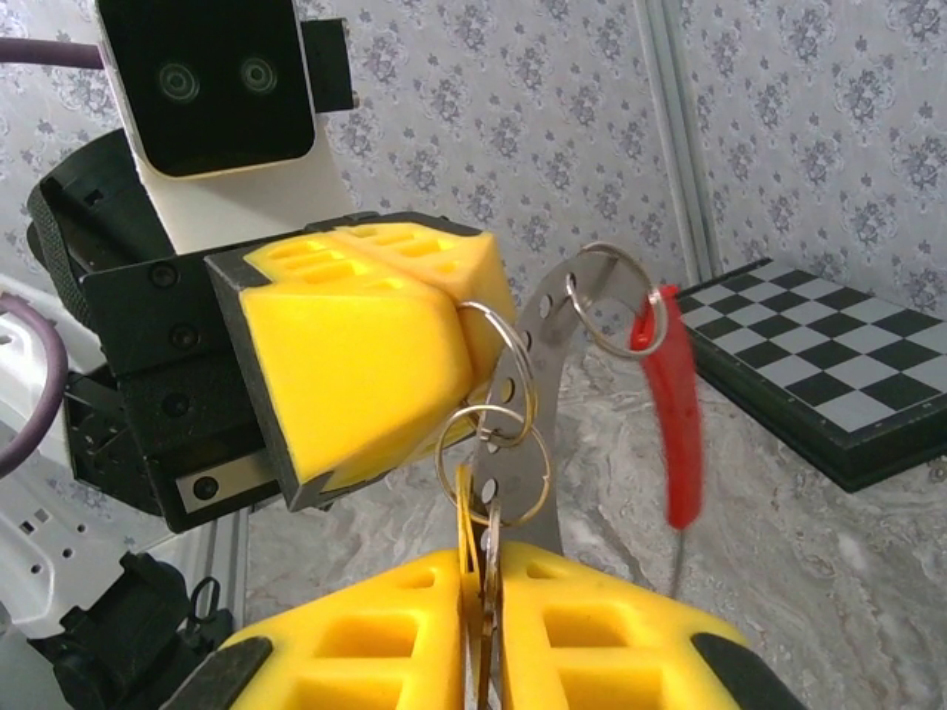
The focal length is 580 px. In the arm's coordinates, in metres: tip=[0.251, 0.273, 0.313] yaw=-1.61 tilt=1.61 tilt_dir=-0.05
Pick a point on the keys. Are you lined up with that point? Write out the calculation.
Keys: at (465, 515)
Where the gripper would land if it went straight down: (481, 574)
Error right in the picture ≈ 0.001 m
Error up in the picture ≈ 0.000 m
Picture right, in the arm's axes = (cos(yaw), sin(yaw)) = (cos(-1.61), sin(-1.61)) = (-0.039, -0.999)
Picture up, in the arm's axes = (-sin(yaw), cos(yaw)) = (0.999, -0.039)
Move = error right * picture right + error up * picture up = 0.001 * (-0.039, -0.999) + 0.000 * (0.999, -0.039) = (0.000, -0.001) m
New position = tip + move = (0.251, 0.273) + (0.000, -0.001) = (0.251, 0.272) m
Distance to move = sqrt(0.000^2 + (-0.001)^2) = 0.001 m
Lined up (within 0.02 m)? 0.001 < 0.02, so yes
